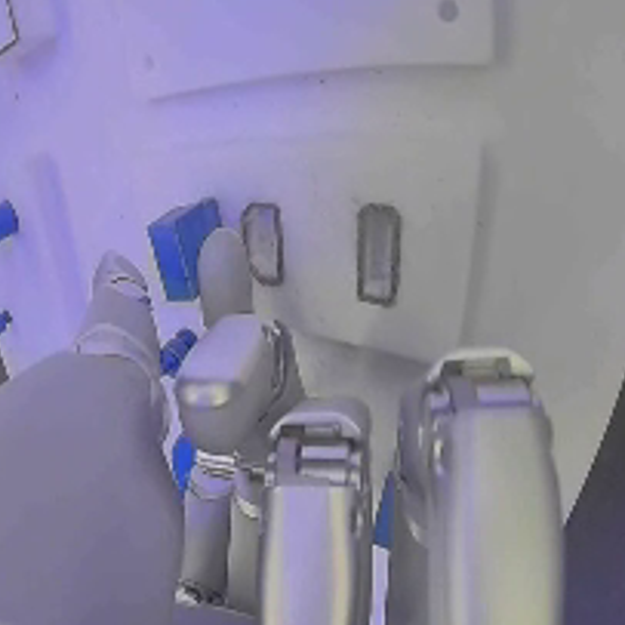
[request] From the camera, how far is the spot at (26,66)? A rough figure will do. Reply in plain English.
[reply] In this image, the depth of the spot at (26,66) is roughly 15 cm.
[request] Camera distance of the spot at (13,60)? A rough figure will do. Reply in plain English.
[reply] The camera's distance to the spot at (13,60) comes out to 15 cm.
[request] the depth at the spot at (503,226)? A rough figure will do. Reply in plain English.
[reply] The estimated depth of the spot at (503,226) from the camera is 11 cm.
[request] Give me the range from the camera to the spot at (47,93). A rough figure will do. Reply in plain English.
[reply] The camera's distance to the spot at (47,93) comes out to 15 cm.
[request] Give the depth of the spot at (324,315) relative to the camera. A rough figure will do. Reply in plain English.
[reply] The estimated depth of the spot at (324,315) from the camera is 14 cm.
